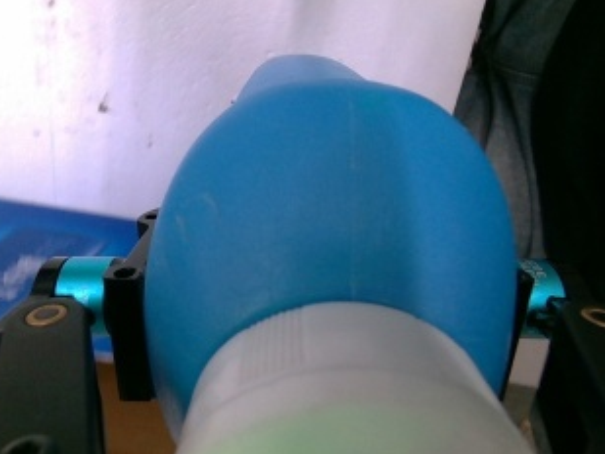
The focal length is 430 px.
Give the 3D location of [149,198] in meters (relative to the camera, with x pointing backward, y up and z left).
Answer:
(-0.328, 0.023, 0.122)

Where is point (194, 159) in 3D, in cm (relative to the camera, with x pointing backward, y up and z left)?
(-8.4, 1.4, 2.2)

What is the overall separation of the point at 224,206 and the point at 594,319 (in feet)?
0.243

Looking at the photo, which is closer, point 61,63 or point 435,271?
point 435,271

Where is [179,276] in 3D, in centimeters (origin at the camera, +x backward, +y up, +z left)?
(-7.9, -1.0, 2.4)

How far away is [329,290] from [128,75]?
28.3 cm

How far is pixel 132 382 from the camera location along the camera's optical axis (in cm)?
9.1

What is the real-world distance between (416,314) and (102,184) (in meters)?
0.307

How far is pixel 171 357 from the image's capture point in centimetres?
7.9

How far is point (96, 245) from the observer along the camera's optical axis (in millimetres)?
281

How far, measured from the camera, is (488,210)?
0.084 meters

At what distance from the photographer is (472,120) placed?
0.432 metres

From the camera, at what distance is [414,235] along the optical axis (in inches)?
3.02

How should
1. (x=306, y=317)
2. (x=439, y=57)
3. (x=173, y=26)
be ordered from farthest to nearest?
1. (x=439, y=57)
2. (x=173, y=26)
3. (x=306, y=317)

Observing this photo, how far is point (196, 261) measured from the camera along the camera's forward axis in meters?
0.078

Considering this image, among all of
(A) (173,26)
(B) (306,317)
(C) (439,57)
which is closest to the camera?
(B) (306,317)

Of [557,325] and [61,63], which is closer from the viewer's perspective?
[557,325]

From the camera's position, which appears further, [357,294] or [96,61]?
[96,61]

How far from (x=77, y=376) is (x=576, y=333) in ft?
0.283

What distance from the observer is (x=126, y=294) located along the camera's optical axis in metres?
0.088

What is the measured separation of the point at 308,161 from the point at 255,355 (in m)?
0.035

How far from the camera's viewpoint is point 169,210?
3.26 inches

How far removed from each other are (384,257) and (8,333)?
0.068 meters
